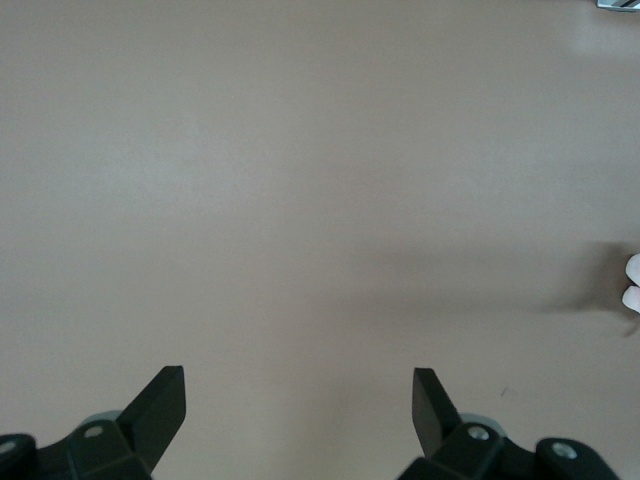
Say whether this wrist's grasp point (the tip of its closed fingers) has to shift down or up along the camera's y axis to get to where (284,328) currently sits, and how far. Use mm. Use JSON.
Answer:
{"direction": "down", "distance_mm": 76}

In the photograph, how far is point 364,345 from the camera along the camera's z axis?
0.649 m

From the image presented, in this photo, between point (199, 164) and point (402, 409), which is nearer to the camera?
point (199, 164)

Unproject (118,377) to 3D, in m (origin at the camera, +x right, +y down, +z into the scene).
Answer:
(-0.335, 0.218, 0.630)

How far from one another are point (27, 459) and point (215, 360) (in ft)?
1.846

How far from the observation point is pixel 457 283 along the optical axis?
2.124ft

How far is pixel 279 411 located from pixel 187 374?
0.541 feet

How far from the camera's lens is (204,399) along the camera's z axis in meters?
0.642

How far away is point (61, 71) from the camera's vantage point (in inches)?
22.85

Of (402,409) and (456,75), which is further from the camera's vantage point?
(402,409)

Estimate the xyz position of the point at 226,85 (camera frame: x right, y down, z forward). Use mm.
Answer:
(-149, -245, 596)

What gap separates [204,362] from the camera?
63.6 centimetres

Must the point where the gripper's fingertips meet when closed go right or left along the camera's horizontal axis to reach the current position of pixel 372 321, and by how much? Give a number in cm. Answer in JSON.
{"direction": "right", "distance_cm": 9.2}

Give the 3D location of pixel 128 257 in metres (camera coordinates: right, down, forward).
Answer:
(-0.309, 0.021, 0.613)

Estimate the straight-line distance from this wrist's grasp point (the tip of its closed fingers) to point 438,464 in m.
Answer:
0.083

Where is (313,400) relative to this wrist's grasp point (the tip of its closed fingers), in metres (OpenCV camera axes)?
(-0.006, 0.201, 0.488)

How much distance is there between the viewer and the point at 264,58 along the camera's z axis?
0.595m

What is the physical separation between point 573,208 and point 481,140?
0.648ft

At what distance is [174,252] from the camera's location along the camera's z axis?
0.616m

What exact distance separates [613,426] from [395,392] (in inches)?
15.89

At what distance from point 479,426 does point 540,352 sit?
668 mm

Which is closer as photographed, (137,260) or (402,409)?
(137,260)

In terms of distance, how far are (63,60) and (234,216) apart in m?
0.344

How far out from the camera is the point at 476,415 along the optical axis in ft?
2.195

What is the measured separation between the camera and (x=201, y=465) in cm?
65.2
